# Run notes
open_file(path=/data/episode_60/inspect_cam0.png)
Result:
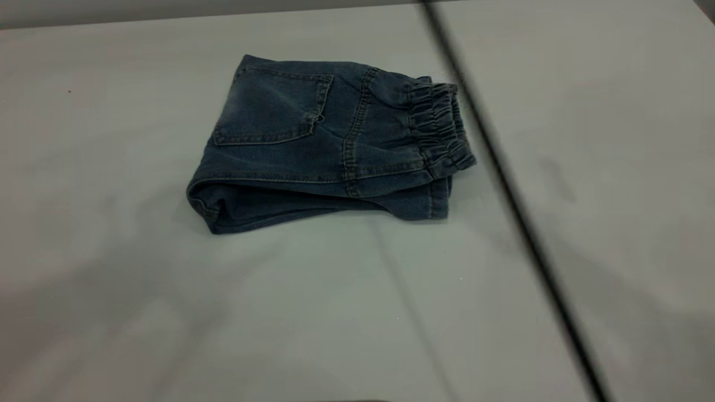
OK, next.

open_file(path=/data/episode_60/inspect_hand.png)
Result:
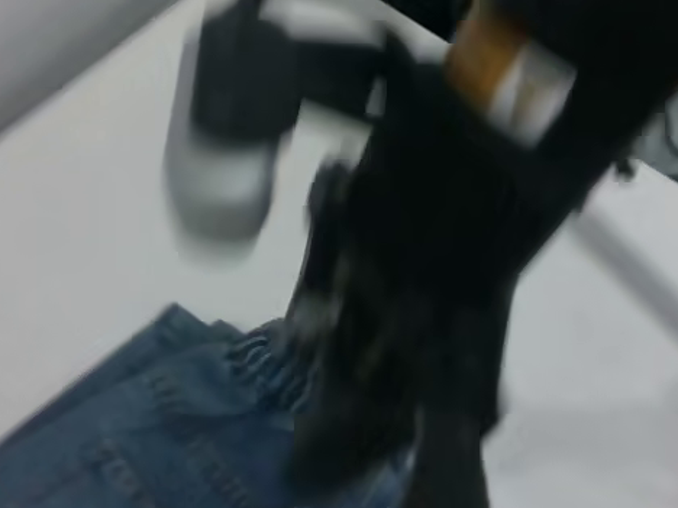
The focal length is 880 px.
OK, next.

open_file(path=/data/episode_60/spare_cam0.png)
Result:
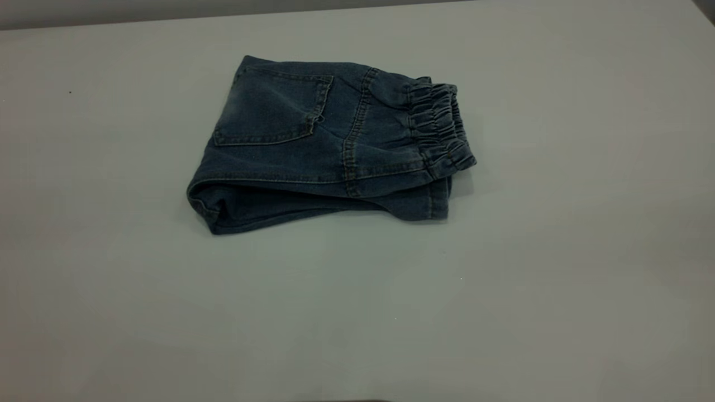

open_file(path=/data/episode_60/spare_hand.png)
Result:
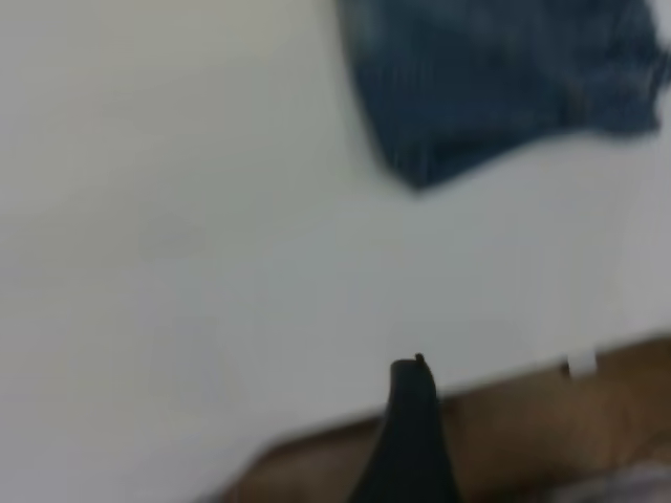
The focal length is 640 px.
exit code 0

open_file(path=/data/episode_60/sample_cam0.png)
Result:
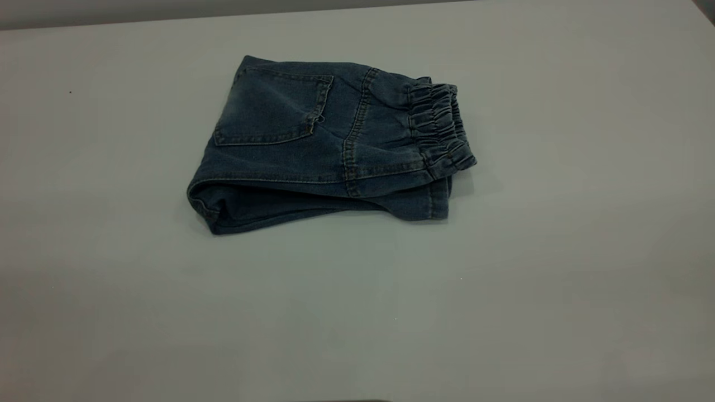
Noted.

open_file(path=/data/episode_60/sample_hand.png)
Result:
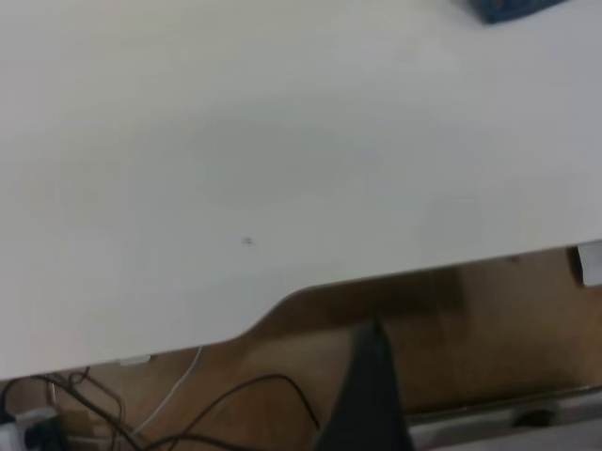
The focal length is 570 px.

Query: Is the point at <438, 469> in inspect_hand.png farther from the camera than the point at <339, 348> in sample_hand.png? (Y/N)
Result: N.
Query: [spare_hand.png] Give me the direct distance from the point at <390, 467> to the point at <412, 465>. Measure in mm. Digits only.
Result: 3
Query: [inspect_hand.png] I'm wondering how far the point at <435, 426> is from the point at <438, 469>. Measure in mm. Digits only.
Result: 11
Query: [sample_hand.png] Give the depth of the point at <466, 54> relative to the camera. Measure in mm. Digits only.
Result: 423
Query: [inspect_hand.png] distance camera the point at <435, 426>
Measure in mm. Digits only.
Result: 116
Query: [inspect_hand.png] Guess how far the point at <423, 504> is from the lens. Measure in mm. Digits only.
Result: 98
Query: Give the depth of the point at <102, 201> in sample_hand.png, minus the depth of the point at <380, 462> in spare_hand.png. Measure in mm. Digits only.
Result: 295
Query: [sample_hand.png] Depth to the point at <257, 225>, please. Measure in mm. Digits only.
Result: 381
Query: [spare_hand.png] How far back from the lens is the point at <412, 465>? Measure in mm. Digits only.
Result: 89
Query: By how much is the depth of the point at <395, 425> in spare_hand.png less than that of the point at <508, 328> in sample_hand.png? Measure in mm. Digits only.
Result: 374
